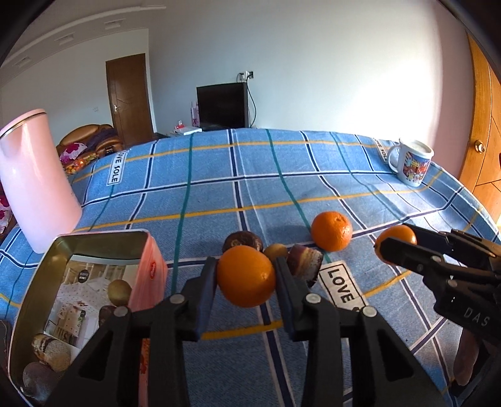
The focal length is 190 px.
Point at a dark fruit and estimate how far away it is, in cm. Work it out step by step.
Pixel: (244, 238)
Edge pixels: (224, 242), (261, 241)
Size in the image = √((261 - 224)² + (242 - 241)²) = 37 px
Real size ≈ 3.5 cm
Distance = focal length × real size / size in the image = 190 × 3.5 / 37 = 18.0 cm
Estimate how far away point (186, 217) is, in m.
0.241
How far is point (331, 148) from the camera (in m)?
0.365
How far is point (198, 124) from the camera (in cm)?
211.5
